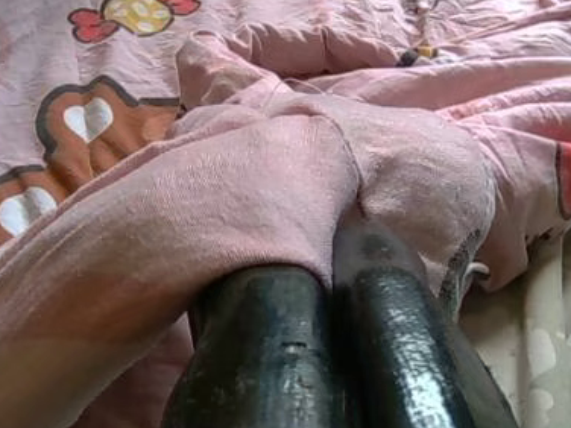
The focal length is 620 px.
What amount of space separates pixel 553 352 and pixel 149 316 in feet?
0.96

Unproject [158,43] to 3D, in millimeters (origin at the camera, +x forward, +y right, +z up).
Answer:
(495, -103, 138)

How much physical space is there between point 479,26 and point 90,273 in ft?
1.57

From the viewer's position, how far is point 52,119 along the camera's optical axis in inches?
17.11

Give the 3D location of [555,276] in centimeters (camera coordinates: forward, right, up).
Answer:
(34.2, 15.5, -3.6)

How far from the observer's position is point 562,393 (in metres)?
0.30

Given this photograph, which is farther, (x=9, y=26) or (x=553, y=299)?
(x=9, y=26)

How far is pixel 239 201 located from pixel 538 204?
29.3cm

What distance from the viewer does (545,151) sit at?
33.8cm

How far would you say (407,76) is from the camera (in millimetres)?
396

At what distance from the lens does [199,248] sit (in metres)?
0.07

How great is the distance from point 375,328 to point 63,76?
45.4cm

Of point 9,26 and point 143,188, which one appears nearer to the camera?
point 143,188

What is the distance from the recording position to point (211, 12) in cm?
52.8

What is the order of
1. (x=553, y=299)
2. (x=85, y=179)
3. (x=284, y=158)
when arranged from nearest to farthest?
(x=284, y=158), (x=553, y=299), (x=85, y=179)

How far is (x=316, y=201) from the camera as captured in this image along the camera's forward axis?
0.08 meters

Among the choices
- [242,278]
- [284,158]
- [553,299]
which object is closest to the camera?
[242,278]

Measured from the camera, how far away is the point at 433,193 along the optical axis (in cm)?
11.3

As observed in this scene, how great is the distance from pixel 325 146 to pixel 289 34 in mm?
341

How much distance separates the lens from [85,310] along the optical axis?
79mm

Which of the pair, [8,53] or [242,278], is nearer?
[242,278]

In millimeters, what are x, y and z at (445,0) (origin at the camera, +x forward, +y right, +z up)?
(525, 139, 186)

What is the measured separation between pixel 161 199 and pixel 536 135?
309 mm
